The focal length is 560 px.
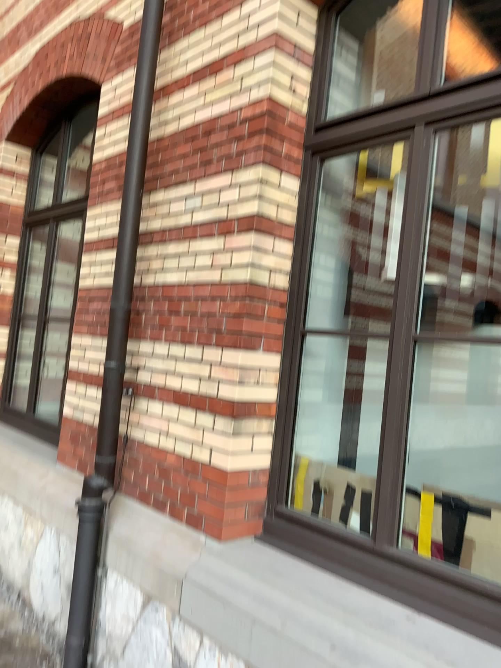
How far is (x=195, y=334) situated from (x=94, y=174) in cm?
157

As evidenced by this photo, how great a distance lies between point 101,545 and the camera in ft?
8.79

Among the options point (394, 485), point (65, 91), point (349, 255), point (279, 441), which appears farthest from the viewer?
point (65, 91)

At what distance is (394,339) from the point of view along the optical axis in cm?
204

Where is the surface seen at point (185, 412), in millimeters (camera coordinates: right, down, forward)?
(-291, 387, 2512)

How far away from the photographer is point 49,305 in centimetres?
438

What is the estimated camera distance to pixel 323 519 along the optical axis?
7.41 ft

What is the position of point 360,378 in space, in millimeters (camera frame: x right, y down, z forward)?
(540, 252, 2715)

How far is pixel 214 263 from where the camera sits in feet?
8.14

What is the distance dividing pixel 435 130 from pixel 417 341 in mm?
778

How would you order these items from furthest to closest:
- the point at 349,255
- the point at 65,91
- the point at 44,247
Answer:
1. the point at 44,247
2. the point at 65,91
3. the point at 349,255

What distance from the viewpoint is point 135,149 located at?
8.99 ft

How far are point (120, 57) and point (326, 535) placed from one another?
2894 millimetres

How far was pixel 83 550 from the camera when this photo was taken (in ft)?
8.71

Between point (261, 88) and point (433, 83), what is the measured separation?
28.8 inches

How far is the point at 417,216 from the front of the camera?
6.64 feet

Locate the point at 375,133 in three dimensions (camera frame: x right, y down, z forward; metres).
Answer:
(0.50, -0.77, 2.21)

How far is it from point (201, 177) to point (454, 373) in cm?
144

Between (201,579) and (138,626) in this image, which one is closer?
(201,579)

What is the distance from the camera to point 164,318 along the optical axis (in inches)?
106

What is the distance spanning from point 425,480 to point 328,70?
189 cm

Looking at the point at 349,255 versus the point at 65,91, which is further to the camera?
the point at 65,91
